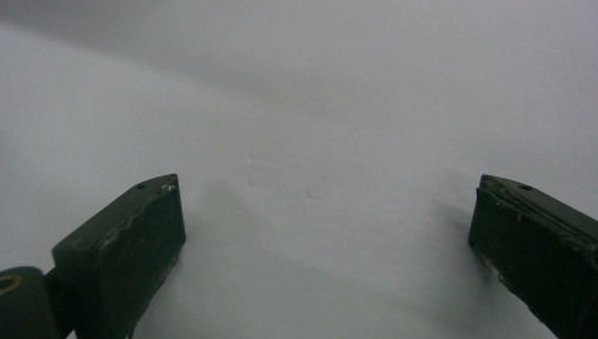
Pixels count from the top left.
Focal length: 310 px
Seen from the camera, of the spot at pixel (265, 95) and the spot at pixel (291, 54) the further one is the spot at pixel (291, 54).
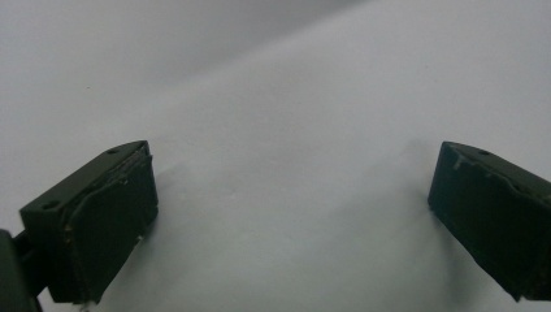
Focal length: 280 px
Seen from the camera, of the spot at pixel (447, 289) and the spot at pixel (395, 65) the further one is the spot at pixel (395, 65).
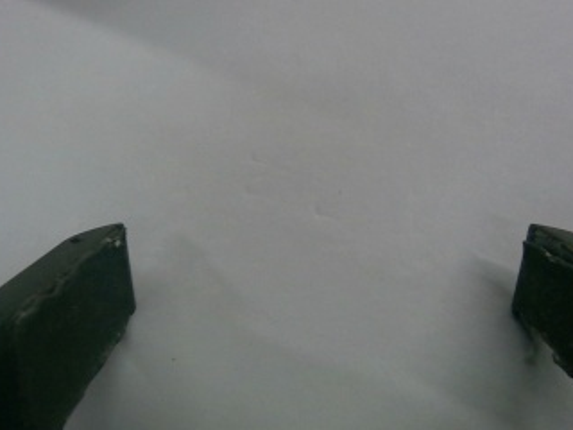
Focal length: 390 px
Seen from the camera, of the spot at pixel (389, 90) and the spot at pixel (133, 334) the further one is the spot at pixel (389, 90).
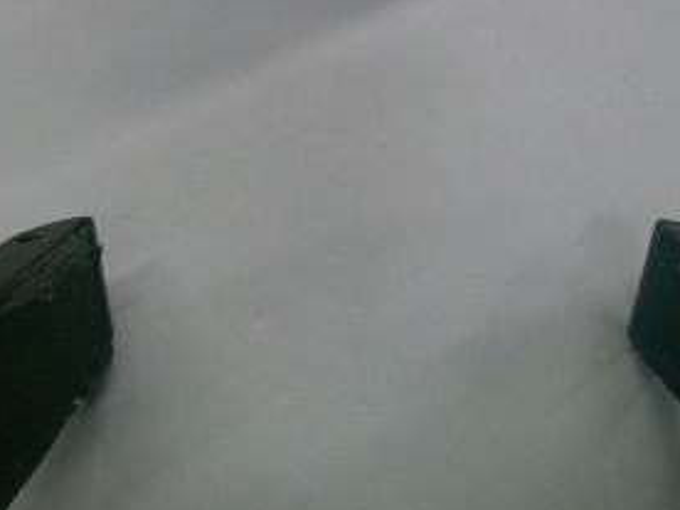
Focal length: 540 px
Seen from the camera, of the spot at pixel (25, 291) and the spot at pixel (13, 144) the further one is the spot at pixel (13, 144).
